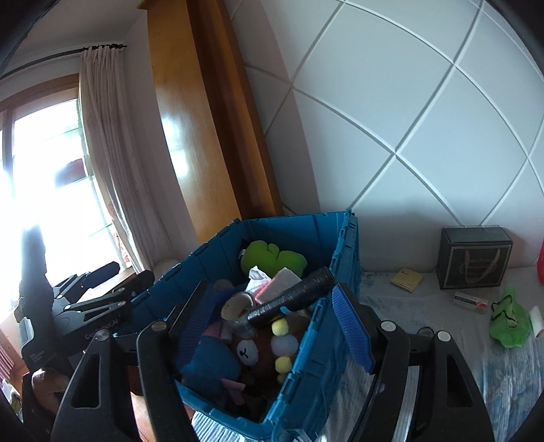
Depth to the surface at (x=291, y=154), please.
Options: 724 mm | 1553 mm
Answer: 724 mm
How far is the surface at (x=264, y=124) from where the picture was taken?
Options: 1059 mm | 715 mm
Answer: 715 mm
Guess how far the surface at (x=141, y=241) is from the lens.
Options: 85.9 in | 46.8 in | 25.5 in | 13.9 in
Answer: 46.8 in
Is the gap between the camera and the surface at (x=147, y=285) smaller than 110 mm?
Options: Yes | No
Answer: No
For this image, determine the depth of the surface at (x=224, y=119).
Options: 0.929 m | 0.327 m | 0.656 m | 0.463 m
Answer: 0.656 m
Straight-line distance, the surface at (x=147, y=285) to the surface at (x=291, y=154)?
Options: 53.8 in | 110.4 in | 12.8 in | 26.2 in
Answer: 26.2 in
